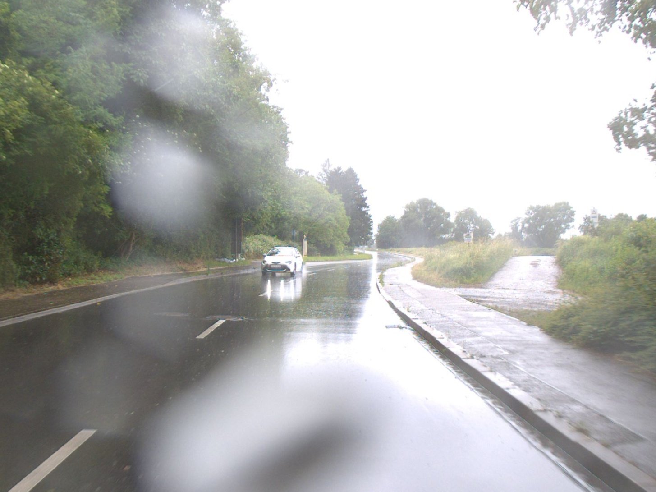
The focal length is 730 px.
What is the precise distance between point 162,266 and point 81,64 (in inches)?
562

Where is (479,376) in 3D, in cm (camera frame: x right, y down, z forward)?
(179, 146, 862)

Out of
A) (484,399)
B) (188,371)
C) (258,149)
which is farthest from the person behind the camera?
(258,149)

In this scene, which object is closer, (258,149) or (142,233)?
(142,233)

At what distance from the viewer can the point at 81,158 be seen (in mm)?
20409

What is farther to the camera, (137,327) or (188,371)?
(137,327)

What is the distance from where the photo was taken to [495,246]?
31.9 meters

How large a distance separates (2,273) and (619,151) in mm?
15492

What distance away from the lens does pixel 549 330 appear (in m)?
12.0

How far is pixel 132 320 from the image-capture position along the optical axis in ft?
97.4

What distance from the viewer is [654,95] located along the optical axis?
12145 millimetres

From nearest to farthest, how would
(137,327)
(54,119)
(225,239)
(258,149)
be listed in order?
1. (54,119)
2. (137,327)
3. (258,149)
4. (225,239)

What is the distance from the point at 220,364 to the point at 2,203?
40.3 feet

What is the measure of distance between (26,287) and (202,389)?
14939mm

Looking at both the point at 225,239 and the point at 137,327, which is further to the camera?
the point at 225,239

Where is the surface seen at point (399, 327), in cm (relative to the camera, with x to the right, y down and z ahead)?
(138, 150, 1406)

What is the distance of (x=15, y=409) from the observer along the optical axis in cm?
1915

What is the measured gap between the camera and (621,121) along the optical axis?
1212 cm

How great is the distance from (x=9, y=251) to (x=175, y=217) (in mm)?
14576

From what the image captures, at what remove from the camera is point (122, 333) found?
28.9 m

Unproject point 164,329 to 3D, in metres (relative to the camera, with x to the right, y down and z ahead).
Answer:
(-7.80, 3.78, 34.48)

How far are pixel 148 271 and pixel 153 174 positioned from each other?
5.51 metres

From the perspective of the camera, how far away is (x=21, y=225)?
2106cm
